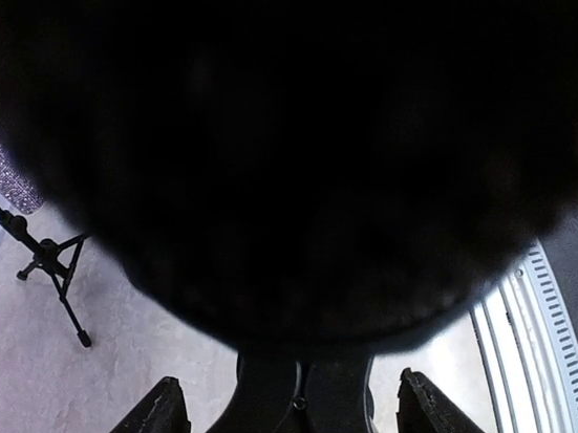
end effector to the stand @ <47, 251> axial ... 27.6 cm
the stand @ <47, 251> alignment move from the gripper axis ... left 30.3 cm, then down 13.5 cm
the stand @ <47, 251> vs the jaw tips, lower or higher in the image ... higher
